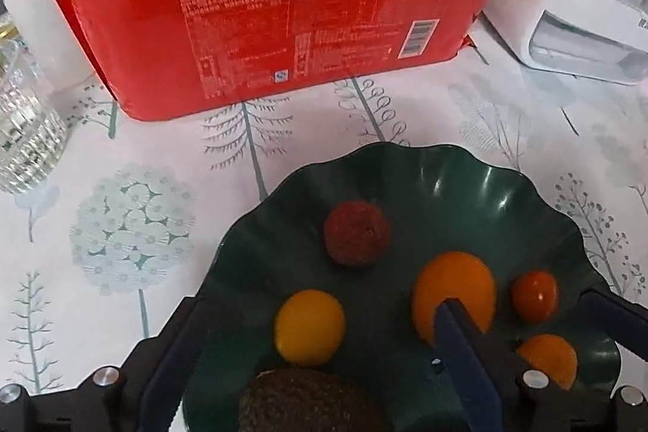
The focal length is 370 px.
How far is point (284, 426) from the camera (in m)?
0.11
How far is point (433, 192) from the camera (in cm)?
20.4
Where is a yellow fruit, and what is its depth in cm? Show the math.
Position in the image: (310, 320)
Edges: (274, 328), (344, 328)
Size in pixels = 344 - 274 = 70 px
True size ~ 3.1 cm
Distance from the camera = focal length * true size / size in pixels = 370 * 3.1 / 70 = 16.4 cm
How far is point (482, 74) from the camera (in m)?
0.28
